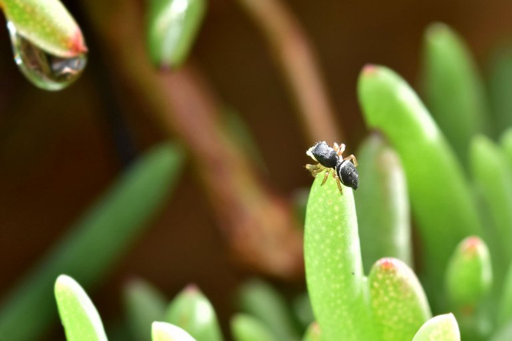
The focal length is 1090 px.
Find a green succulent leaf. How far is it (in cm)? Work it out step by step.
Location: (423, 169)
Edge pixels: (381, 67), (441, 303)
Span in the image = sqrt((441 - 381)^2 + (303 - 67)^2) = 244 px
True span: about 2.0 cm
Depth = focal length * true span / span in the image = 1090 * 2.0 / 244 = 8.9 cm
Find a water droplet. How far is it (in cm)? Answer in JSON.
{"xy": [45, 63], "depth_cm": 8.1}
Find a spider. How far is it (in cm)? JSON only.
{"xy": [334, 163], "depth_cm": 7.8}
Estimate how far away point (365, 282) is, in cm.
7.8
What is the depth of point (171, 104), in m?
0.112
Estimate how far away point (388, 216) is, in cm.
8.7
